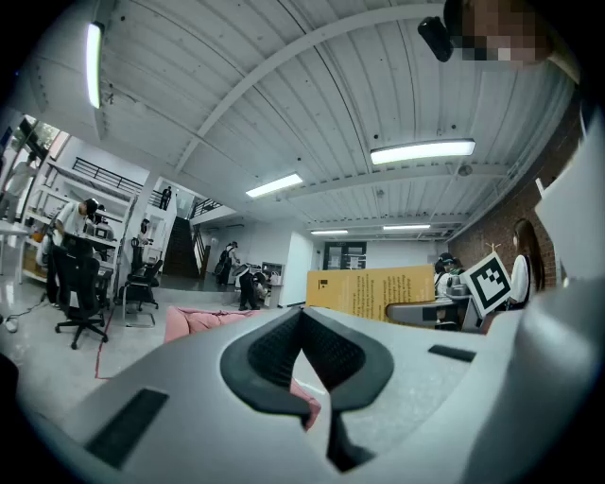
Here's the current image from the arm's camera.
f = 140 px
Tell me the distance between the camera and point x=222, y=233.
Options: 5.41 metres | 1.48 metres | 2.83 metres | 10.32 metres

5.41 metres

Please estimate how far point x=192, y=257 lies from point x=416, y=249.
Options: 16.75 metres | 8.13 metres

8.13 metres

Can you tell how far point x=198, y=163 is from the camera?
Options: 2.21 metres | 0.68 metres | 1.49 metres | 1.01 metres

2.21 metres

What's the range from the camera to point x=416, y=249?
Options: 2.44 metres | 4.32 metres

4.32 metres

Say the depth of point x=192, y=257.
Options: 4.48 metres | 8.61 metres | 16.53 metres | 2.33 metres

4.48 metres

I need to know: is point x=432, y=260 over 1.9 metres from the camera?
Options: Yes | No

Yes

I'd like the distance from the camera to point x=359, y=178.
Options: 1.10 metres | 4.70 metres | 2.27 metres | 0.53 metres

2.27 metres

